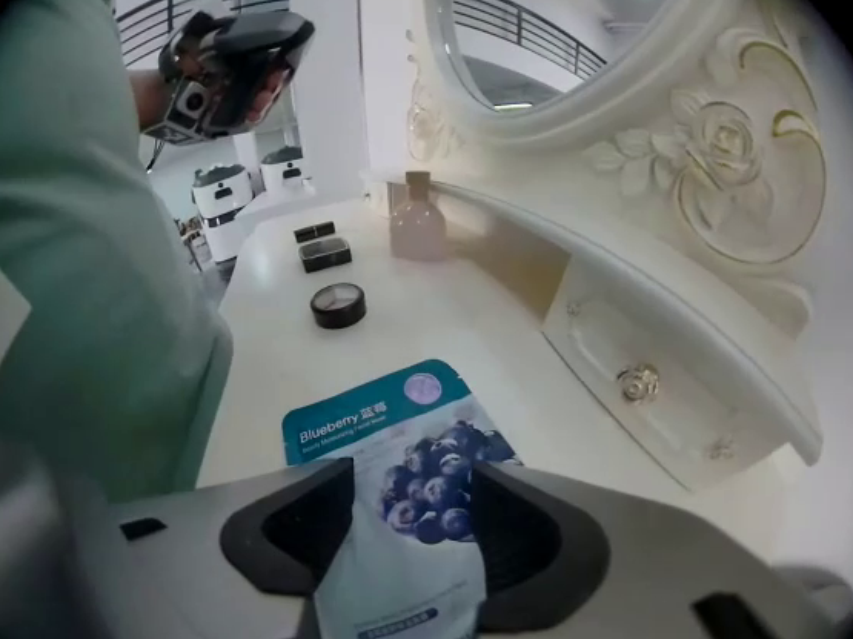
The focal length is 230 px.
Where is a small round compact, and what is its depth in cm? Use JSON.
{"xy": [335, 306], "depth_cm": 19.3}
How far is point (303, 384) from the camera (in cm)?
15.7
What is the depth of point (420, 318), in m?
0.205
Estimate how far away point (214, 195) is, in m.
1.495
